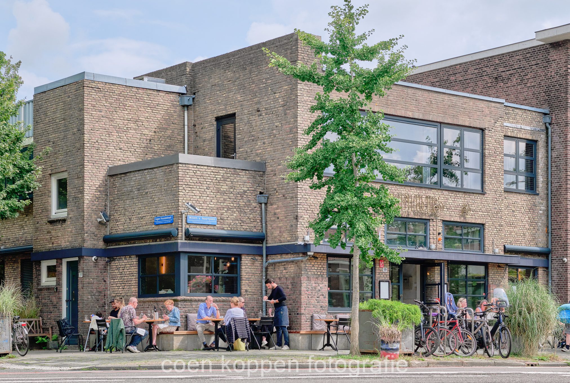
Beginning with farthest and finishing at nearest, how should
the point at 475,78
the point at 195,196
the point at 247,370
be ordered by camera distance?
the point at 475,78
the point at 195,196
the point at 247,370

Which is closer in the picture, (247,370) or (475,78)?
(247,370)

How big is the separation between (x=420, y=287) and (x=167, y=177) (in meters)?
8.93

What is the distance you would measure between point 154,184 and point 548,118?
14.3 m

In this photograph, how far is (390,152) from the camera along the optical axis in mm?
18500

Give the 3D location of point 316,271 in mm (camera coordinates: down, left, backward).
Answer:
(2180, -874, -22484)

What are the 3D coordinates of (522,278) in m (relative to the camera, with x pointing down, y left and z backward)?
(2.94, -8.02, -27.78)

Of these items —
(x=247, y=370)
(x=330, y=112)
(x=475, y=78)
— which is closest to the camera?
(x=247, y=370)

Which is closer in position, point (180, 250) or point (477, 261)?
point (180, 250)

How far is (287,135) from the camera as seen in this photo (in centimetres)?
2297

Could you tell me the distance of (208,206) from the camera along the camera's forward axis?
22.3 meters

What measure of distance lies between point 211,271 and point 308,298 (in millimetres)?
2745

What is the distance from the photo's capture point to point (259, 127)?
23906 mm

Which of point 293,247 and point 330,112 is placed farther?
point 293,247

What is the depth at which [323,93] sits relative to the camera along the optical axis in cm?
1978

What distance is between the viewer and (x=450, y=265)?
25781 mm

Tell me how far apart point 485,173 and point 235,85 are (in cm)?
853

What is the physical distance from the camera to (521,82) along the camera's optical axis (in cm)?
2972

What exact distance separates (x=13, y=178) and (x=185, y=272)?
6.81 m

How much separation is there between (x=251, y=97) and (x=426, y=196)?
611 centimetres

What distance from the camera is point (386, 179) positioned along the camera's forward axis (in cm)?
1866

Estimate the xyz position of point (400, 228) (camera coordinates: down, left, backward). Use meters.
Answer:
(1.12, -3.45, -24.59)

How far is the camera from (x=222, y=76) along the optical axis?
25.4 meters
